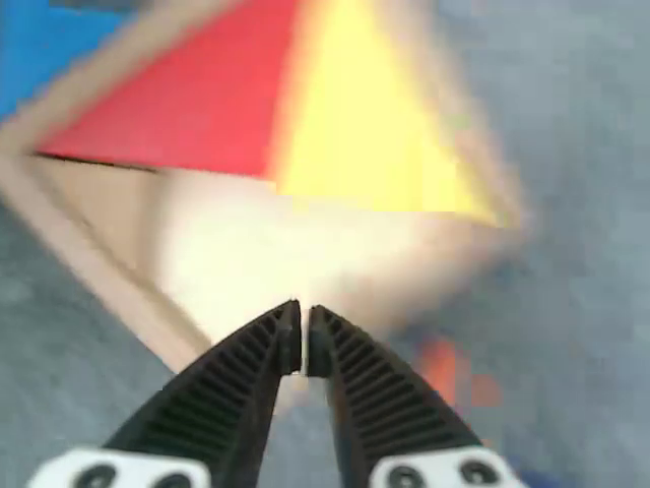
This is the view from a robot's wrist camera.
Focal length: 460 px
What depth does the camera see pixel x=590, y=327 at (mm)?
Roughly 178 millimeters

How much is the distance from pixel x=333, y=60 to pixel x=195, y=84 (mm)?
Roughly 42 millimeters

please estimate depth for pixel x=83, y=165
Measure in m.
Roughly 0.140 meters

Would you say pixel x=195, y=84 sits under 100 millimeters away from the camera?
No

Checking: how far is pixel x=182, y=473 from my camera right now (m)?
Roughly 0.070 meters

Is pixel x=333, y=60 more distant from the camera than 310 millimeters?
No

